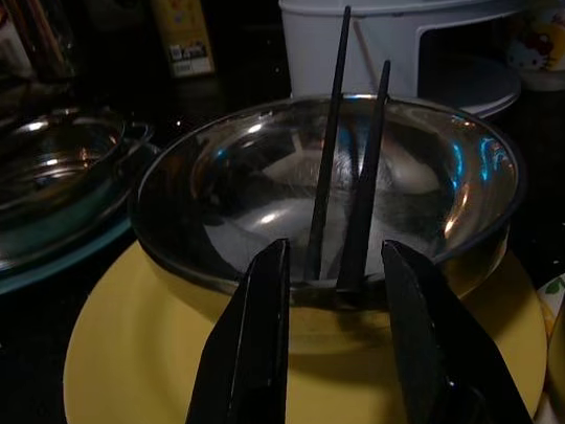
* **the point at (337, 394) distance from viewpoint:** 17 centimetres.
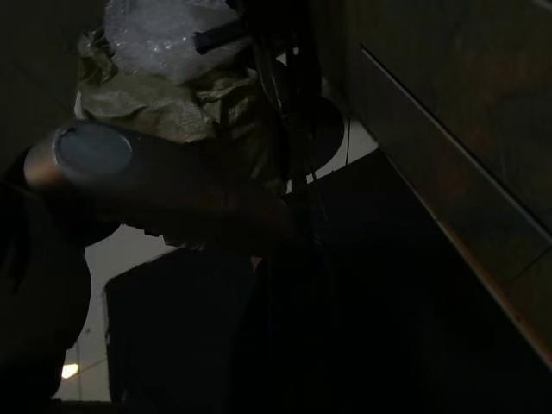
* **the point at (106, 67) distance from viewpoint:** 83 centimetres.
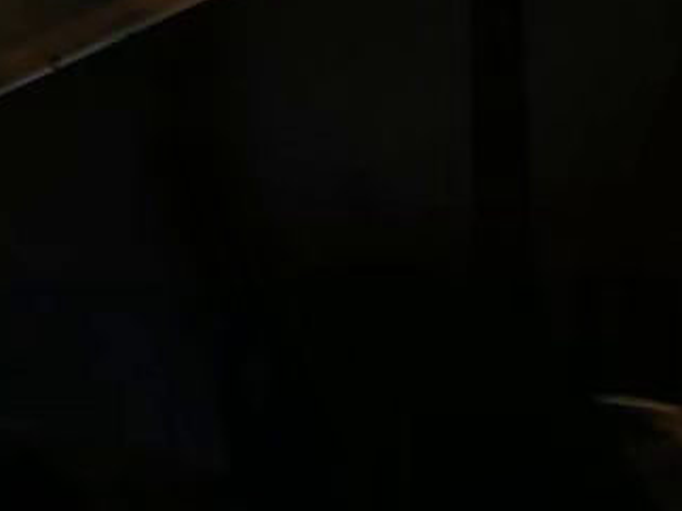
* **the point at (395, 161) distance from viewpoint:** 63 centimetres.
